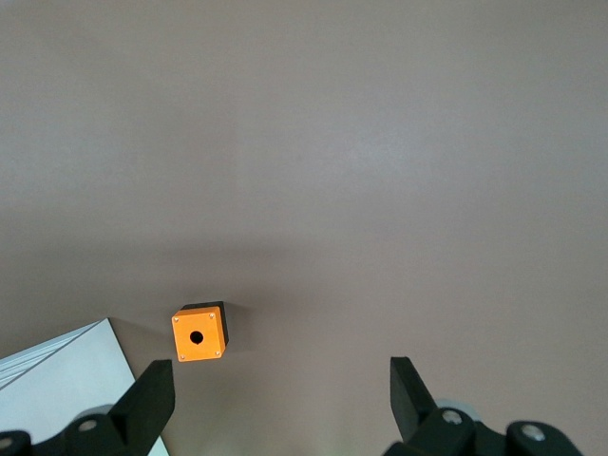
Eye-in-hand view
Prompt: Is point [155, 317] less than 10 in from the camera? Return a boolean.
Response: false

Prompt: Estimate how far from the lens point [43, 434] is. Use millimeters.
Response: 443

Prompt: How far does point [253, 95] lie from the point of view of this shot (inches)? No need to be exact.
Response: 24

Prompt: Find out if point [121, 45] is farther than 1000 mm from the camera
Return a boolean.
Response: false

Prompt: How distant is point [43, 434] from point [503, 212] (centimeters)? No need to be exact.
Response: 74

